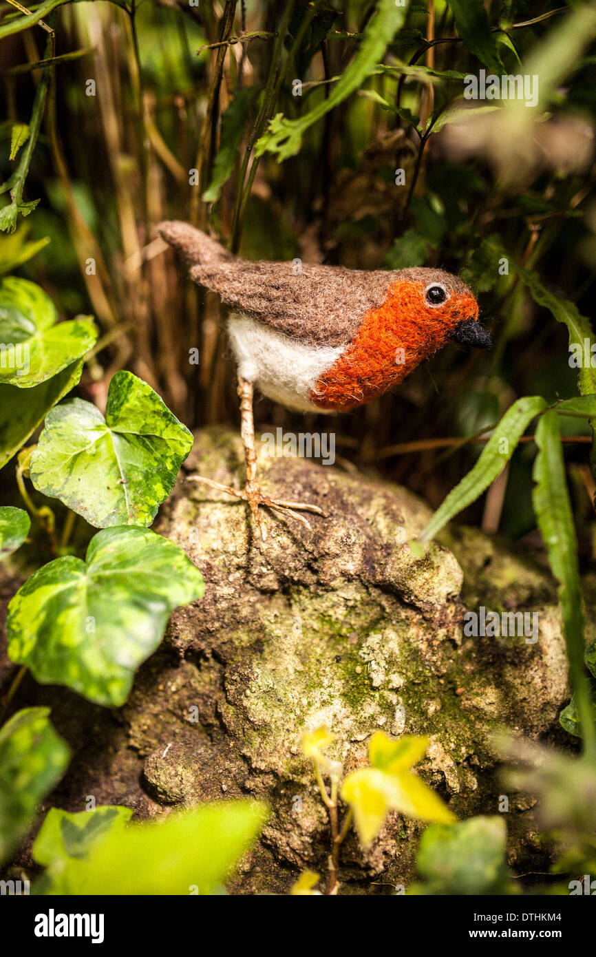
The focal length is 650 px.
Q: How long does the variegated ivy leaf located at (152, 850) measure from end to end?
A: 6.0cm
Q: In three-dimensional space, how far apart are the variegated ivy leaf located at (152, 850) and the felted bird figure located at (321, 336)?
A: 18.3cm
